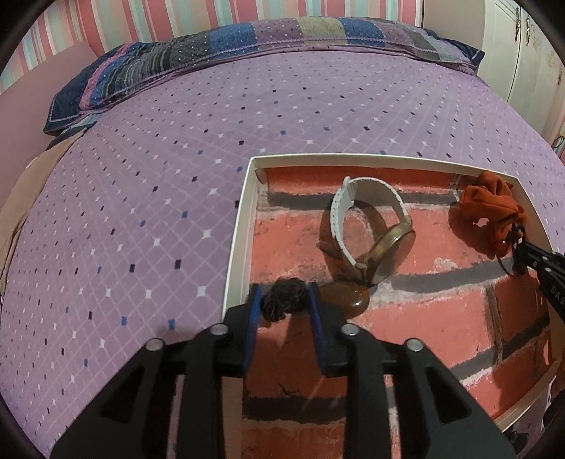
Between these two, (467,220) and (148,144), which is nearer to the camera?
(467,220)

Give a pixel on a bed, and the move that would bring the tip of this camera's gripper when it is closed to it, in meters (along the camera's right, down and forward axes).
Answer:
(141, 212), offset (-0.156, -0.056, 0.074)

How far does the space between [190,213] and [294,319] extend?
5.33 inches

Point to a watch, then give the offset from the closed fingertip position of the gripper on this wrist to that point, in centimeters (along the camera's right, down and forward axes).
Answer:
(371, 230), offset (7.0, -3.6, 3.2)

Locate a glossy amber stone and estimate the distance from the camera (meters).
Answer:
[348, 298], 0.129 meters

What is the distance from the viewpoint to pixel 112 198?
229 mm

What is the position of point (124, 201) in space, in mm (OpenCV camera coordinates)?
(-200, -38, 221)

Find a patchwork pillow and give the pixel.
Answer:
[212, 46]

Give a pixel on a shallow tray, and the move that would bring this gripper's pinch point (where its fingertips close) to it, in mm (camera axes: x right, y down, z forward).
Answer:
(237, 226), offset (-28, -38, 4)

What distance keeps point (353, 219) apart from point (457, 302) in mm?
112

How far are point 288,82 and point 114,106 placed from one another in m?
0.740

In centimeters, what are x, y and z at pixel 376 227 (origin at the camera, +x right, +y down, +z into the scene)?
(7.5, -0.3, 16.3)

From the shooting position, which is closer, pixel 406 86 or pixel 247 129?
pixel 247 129

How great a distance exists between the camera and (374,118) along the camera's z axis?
25.6 centimetres

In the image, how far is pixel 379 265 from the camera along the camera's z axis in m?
0.116

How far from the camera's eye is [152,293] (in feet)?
0.499

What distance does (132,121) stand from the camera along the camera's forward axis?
37.9cm

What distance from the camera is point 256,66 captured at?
46.9 cm

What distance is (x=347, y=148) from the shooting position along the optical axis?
22.1 cm

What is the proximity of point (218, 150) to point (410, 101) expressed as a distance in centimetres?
35.0

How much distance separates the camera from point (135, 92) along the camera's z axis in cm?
56.6

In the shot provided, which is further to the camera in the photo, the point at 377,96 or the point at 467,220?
the point at 377,96
